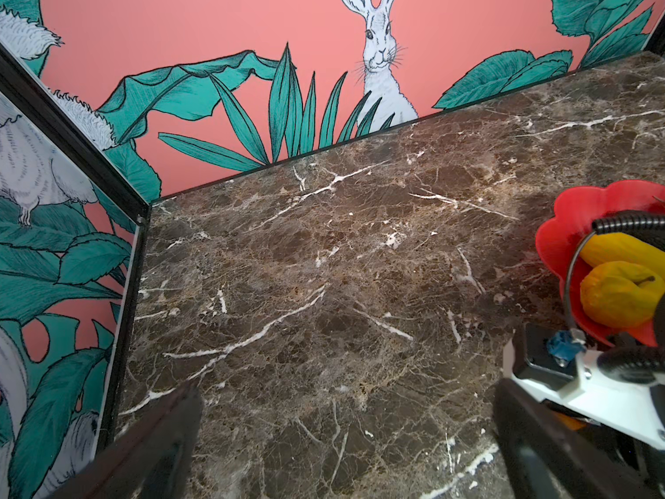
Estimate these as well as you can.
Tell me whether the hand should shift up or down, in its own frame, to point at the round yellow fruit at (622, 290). Down.
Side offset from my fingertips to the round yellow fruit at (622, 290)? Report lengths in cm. 28.5 centimeters right.
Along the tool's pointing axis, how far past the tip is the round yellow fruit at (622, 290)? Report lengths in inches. 7.0 inches.
